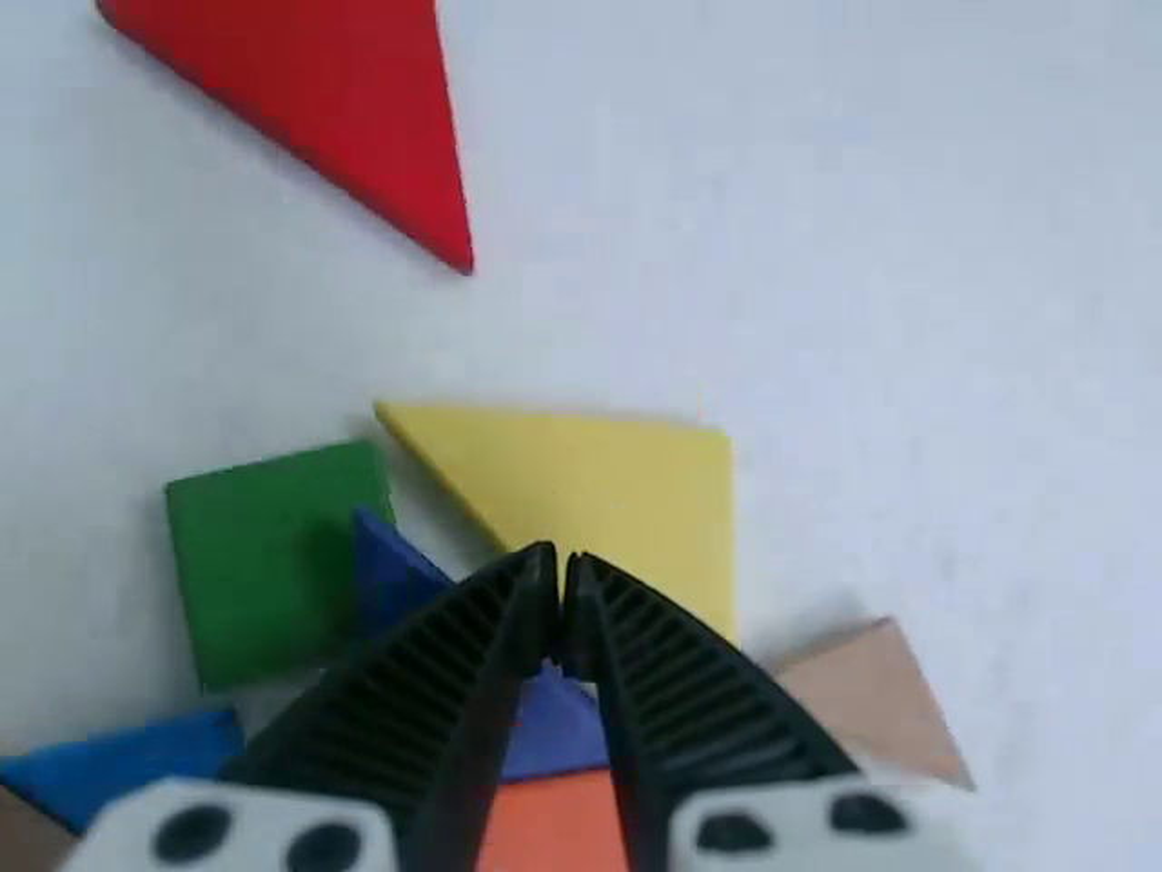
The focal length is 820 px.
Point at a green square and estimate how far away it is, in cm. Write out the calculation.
Position in the image: (275, 554)
Edge pixels: (266, 460), (310, 660)
Span in the image = √((310 - 266)² + (660 - 460)²) = 205 px
True span ≈ 3.5 cm
Depth = focal length × true span / span in the image = 820 × 3.5 / 205 = 14.0 cm
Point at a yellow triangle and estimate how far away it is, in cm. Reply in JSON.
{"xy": [592, 491], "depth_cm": 15.2}
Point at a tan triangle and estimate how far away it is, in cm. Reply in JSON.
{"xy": [872, 702], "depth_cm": 15.0}
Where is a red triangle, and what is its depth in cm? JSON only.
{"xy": [307, 91], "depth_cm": 16.5}
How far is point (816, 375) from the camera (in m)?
0.175
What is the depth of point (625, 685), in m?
0.095
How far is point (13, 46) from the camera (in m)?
0.160
